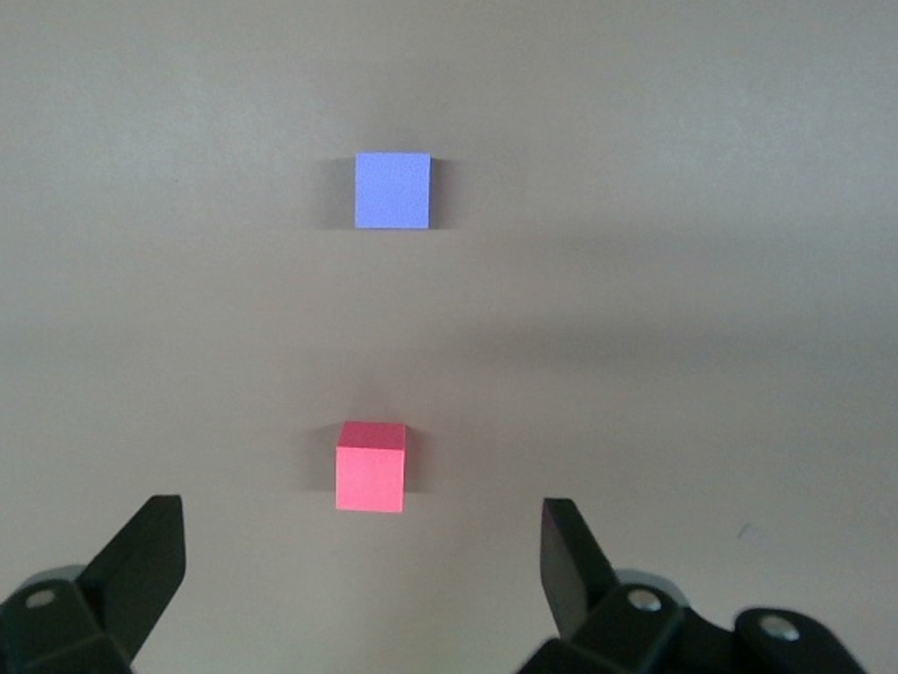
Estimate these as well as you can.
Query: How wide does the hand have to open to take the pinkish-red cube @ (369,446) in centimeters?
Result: roughly 5.9 centimeters
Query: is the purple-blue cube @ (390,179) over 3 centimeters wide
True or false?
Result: true
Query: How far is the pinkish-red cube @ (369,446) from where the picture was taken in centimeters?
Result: roughly 54.9 centimeters
